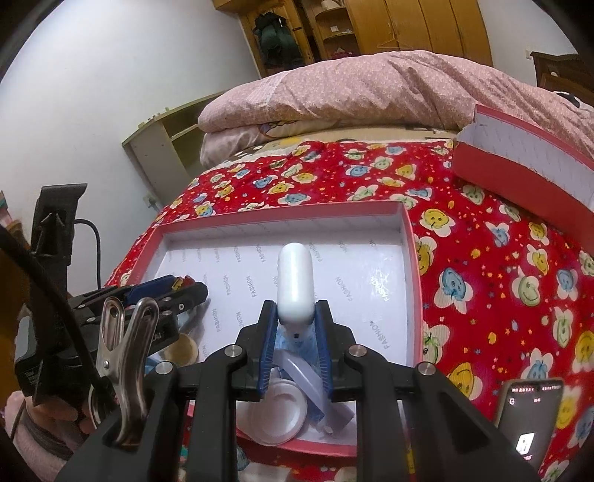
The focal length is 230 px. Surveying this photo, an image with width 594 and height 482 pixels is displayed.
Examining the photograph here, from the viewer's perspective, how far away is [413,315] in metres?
0.126

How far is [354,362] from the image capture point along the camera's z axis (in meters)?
0.073

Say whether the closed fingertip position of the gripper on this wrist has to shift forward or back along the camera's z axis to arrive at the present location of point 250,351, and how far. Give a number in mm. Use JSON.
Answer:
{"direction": "back", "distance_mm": 48}

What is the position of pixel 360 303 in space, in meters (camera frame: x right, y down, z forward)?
(0.046, 0.039, 0.158)

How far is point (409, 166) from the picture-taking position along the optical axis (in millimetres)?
298

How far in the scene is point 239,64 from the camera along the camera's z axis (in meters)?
2.062

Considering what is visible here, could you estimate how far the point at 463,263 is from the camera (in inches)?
5.97

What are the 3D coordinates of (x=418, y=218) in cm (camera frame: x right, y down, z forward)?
(11.3, -2.9, 19.1)

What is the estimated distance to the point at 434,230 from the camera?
177mm

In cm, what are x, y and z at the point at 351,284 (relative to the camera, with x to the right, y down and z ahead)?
(4.1, 2.7, 16.9)

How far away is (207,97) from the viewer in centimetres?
124.7

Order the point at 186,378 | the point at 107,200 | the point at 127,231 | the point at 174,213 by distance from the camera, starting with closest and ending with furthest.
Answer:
the point at 186,378
the point at 174,213
the point at 107,200
the point at 127,231

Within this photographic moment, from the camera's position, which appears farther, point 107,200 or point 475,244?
point 107,200

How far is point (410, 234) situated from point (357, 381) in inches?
4.43

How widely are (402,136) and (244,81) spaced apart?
2690 millimetres

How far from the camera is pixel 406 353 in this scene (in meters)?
0.127

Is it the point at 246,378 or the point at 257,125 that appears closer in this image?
the point at 246,378

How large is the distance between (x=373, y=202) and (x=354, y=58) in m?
0.668

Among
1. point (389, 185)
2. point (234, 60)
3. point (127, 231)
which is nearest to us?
point (389, 185)

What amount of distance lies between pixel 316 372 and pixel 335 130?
0.585 metres

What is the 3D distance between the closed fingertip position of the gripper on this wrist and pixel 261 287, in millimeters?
71

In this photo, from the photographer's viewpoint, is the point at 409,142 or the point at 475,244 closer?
the point at 475,244

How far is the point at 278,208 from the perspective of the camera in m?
0.200

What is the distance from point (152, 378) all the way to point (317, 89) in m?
0.690

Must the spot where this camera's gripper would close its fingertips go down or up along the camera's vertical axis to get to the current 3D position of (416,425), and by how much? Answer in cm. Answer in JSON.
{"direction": "down", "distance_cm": 2.0}

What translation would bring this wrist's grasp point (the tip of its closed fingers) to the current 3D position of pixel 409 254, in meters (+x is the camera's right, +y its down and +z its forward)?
(0.079, -0.033, 0.019)

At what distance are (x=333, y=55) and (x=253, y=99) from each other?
8.562 ft
